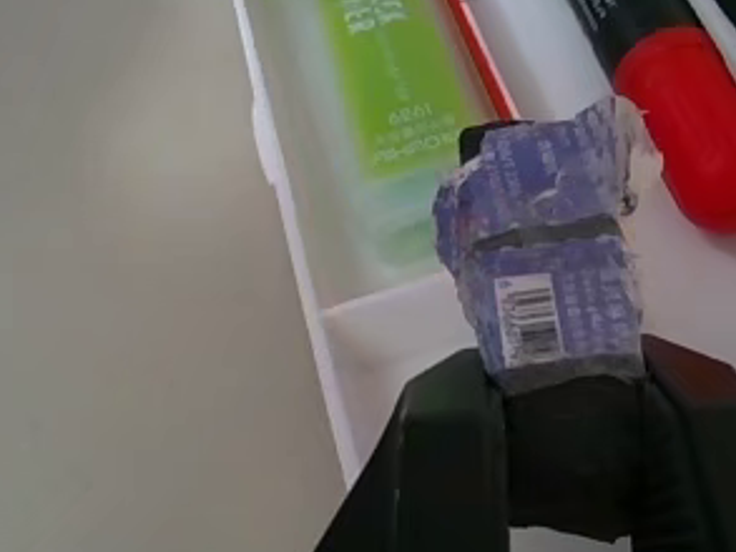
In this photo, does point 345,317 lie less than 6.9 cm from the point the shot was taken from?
nope
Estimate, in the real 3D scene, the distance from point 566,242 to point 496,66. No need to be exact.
8 cm
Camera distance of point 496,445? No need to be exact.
7 cm
